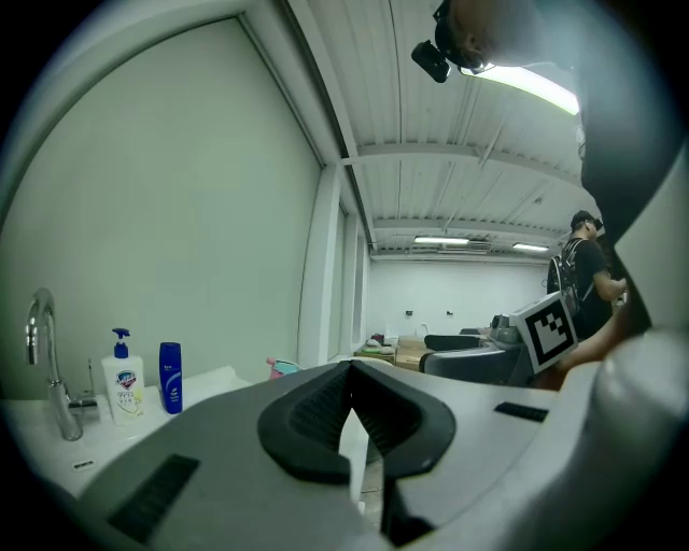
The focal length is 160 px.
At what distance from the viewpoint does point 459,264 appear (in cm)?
391.5

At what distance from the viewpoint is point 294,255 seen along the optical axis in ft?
3.798

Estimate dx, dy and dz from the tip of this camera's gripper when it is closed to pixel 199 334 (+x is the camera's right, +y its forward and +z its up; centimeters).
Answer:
(-55.5, 35.3, -15.4)

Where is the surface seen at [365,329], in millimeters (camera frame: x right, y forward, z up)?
(408, 3578, -1173)

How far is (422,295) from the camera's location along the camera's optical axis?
13.320 feet

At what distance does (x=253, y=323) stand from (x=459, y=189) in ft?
9.944

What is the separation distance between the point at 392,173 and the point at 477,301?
3.831 meters

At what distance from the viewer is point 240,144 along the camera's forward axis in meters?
0.575

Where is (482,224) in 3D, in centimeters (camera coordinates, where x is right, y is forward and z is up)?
(274.5, 265.9, 109.5)

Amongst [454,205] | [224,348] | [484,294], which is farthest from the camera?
[484,294]

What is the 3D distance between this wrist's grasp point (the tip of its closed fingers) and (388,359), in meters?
1.821

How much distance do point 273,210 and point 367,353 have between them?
67.30 inches

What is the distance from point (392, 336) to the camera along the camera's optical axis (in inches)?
156.04

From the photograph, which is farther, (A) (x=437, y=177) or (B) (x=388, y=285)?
(B) (x=388, y=285)

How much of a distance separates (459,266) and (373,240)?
2.485 meters

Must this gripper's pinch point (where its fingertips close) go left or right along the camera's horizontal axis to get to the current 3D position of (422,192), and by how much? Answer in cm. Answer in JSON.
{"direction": "right", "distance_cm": 118.2}

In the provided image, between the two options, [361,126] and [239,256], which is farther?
[361,126]

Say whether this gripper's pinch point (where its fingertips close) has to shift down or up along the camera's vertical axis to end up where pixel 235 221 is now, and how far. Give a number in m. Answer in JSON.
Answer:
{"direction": "up", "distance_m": 0.312}

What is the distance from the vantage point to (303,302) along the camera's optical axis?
4.199 feet

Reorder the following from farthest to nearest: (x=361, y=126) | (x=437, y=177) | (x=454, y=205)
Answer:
(x=454, y=205), (x=437, y=177), (x=361, y=126)

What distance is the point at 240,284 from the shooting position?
0.681 meters

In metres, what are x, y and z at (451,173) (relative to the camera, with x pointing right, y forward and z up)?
(1.432, 1.791, 1.441)

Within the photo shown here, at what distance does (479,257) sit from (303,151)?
446.7 centimetres

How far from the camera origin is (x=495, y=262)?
11.904ft

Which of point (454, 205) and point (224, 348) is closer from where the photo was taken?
point (224, 348)

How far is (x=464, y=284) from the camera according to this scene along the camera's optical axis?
378.4cm

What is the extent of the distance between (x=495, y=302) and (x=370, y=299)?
3444 mm
